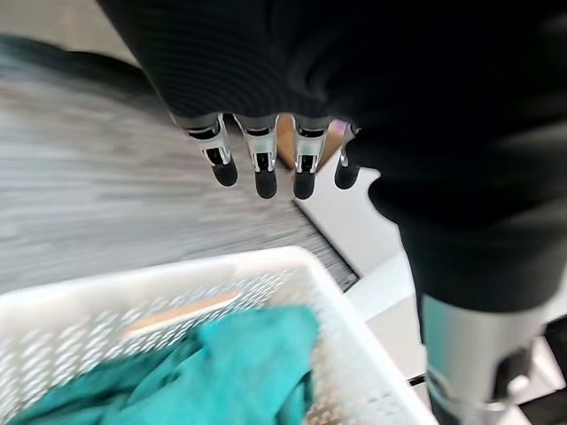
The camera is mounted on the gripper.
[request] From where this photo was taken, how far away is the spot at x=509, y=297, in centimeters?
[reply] 6.2 centimeters.
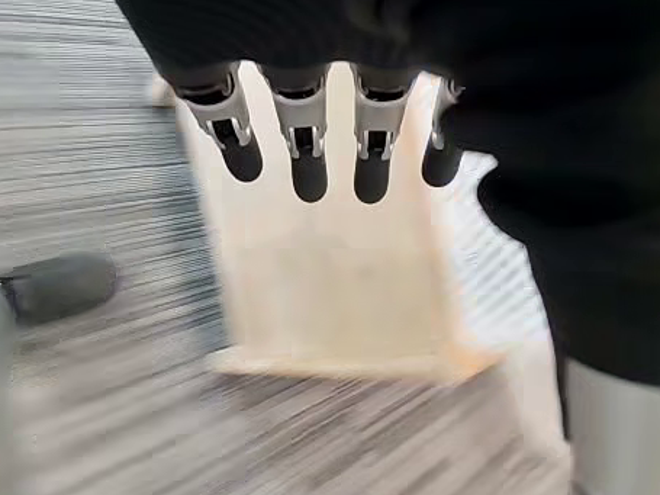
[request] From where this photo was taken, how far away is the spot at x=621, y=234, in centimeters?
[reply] 6.1 centimeters.
